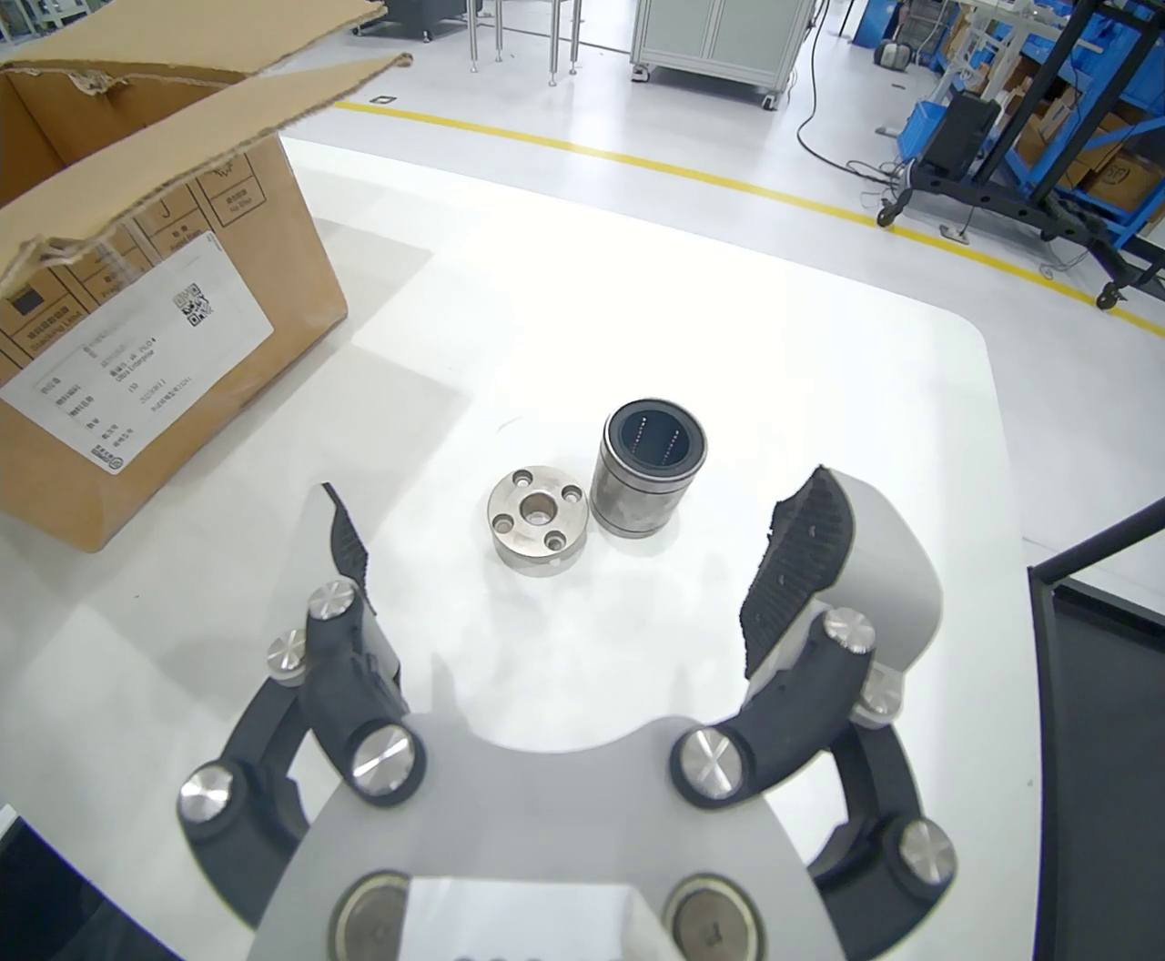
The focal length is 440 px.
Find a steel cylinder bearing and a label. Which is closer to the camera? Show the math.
Steel cylinder bearing: pixel (646, 476), depth: about 20.1 cm
Label: pixel (138, 362), depth: about 22.4 cm
Comparison: 20.1 < 22.4
Closer to the camera: steel cylinder bearing
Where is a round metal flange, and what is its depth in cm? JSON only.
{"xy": [536, 530], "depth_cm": 23.3}
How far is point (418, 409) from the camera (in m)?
0.304
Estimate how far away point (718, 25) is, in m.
2.256
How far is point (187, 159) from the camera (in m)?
0.126
